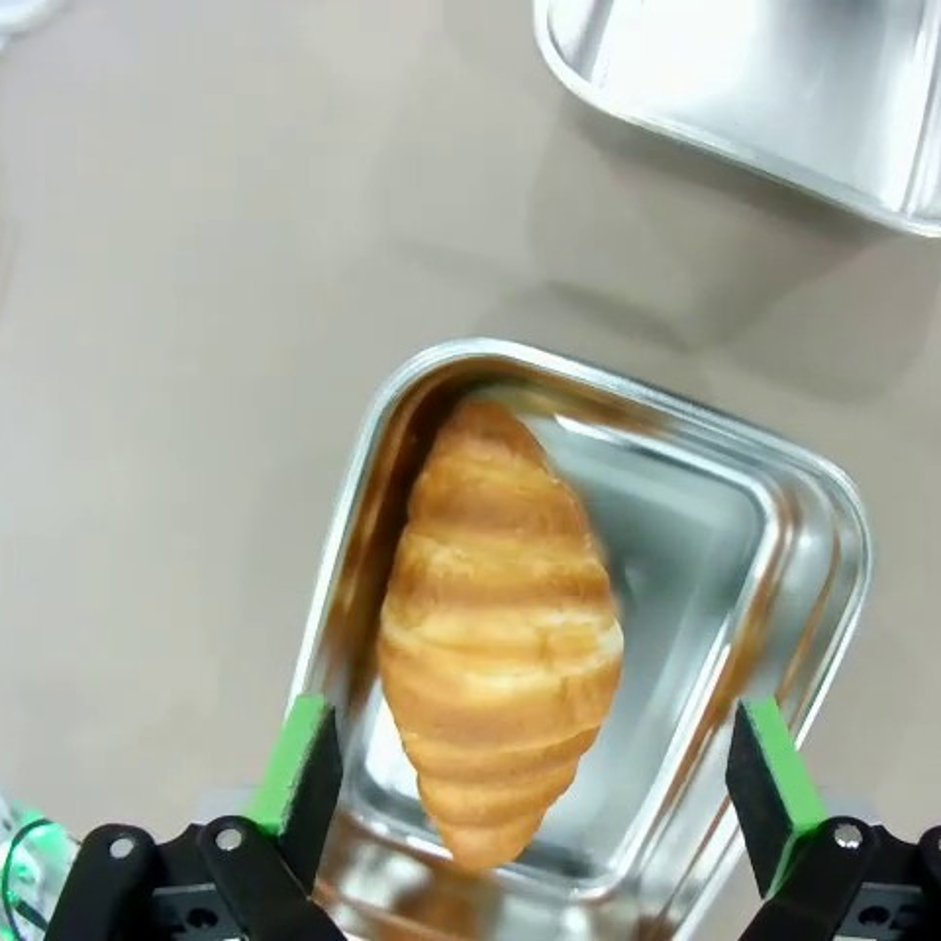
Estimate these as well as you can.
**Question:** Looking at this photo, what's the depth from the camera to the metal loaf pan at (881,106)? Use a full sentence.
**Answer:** The camera sees the metal loaf pan at (881,106) at a depth of 18.6 cm.

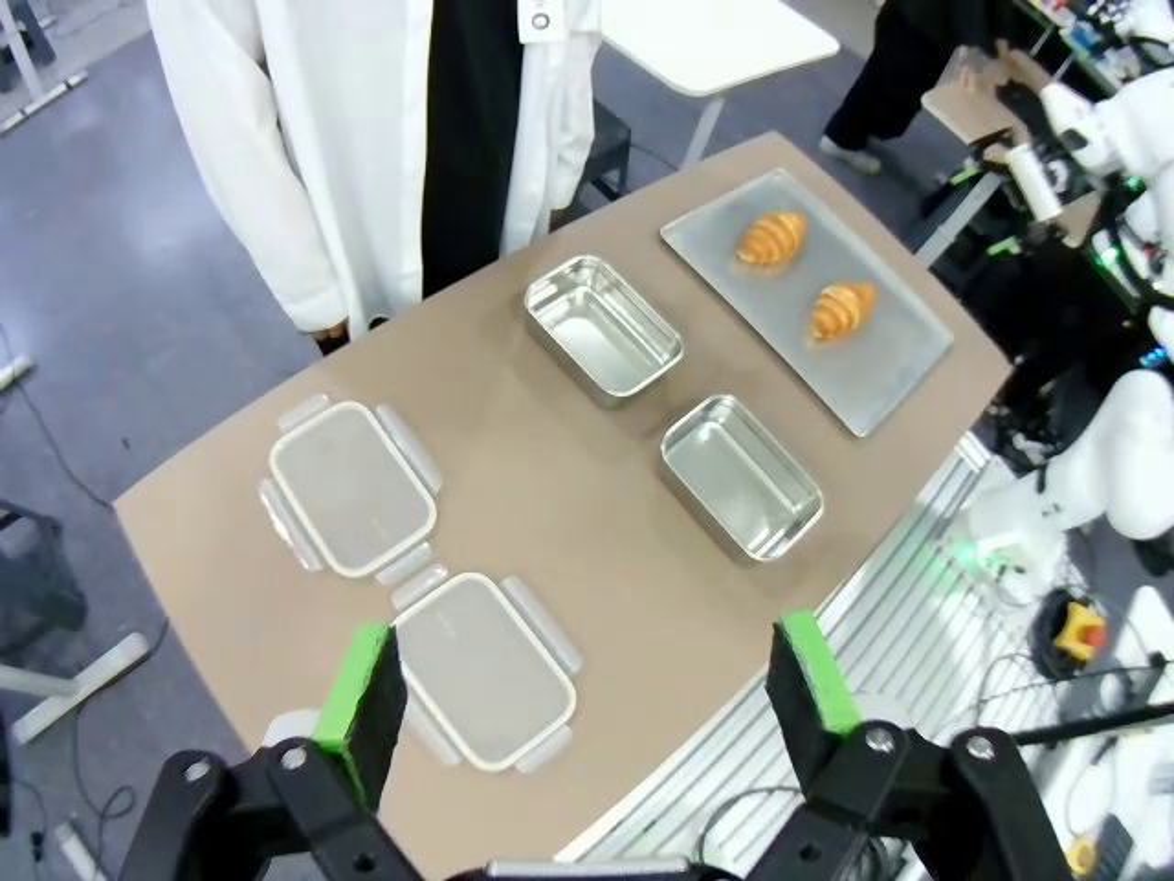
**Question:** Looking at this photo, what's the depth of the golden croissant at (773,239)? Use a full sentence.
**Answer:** The camera sees the golden croissant at (773,239) at a depth of 91.2 cm.

